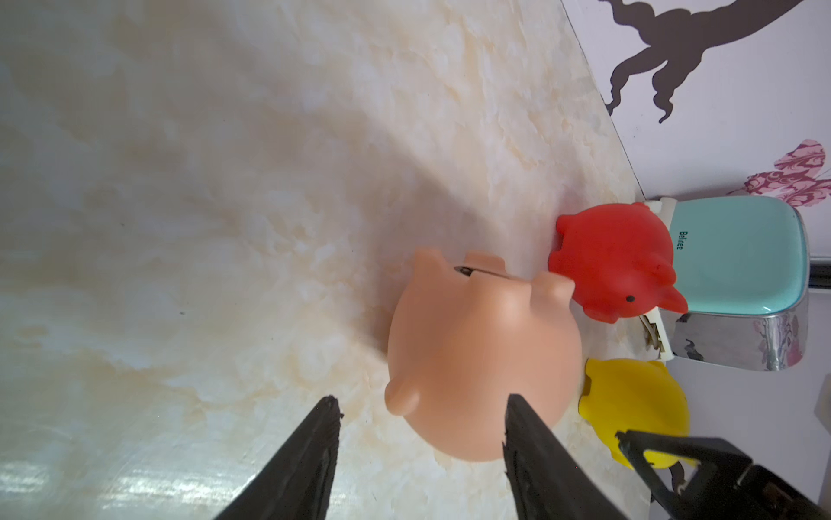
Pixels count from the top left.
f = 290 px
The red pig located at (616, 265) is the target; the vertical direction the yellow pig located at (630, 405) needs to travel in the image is up.
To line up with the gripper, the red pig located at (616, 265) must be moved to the left in this image.
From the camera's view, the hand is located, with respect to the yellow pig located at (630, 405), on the left.
